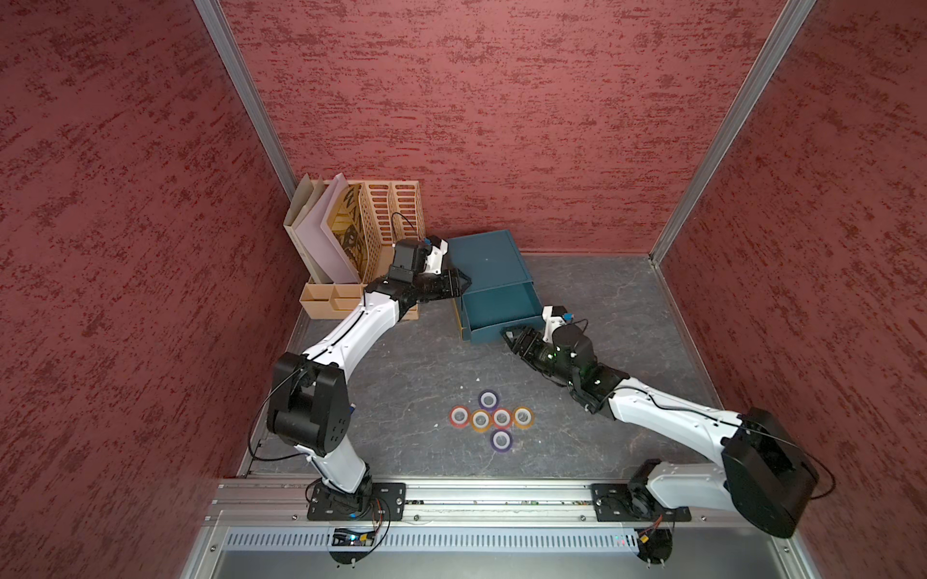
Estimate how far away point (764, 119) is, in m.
0.822
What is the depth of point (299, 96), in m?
0.863
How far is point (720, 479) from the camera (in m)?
0.507
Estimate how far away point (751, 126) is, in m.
0.857
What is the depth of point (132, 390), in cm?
57.5
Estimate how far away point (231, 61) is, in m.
0.781
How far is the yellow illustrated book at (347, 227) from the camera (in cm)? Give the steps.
True size ≈ 22.5 cm
Opposite edges: (343, 188), (351, 266)
Size in pixels = sqrt((351 - 343)^2 + (266 - 188)^2) = 78 px
Focal length ≈ 350 px
Depth = focal length * true size / size in pixels = 350 * 22.5 / 78 = 101.0 cm
